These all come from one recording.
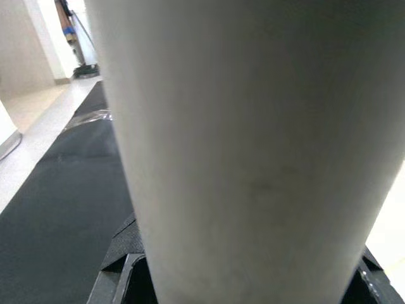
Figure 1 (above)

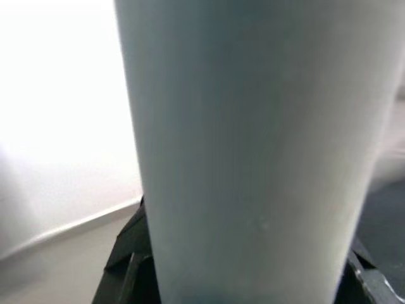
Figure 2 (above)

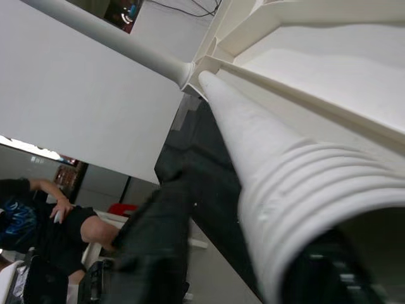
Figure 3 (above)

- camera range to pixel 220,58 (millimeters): 365
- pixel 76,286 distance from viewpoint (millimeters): 222
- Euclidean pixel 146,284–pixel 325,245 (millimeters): 45
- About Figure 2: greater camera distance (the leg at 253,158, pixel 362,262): pixel 362,262
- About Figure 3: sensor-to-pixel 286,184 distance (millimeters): 81
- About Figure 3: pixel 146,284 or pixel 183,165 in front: pixel 146,284
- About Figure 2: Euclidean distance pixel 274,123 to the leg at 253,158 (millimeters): 7
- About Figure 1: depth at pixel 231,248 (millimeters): 51
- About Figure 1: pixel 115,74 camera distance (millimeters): 43
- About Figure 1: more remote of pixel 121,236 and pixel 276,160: pixel 121,236
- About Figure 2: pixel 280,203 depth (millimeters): 49
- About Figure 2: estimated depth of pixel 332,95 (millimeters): 42
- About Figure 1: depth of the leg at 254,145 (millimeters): 41
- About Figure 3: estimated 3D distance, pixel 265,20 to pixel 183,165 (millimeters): 245
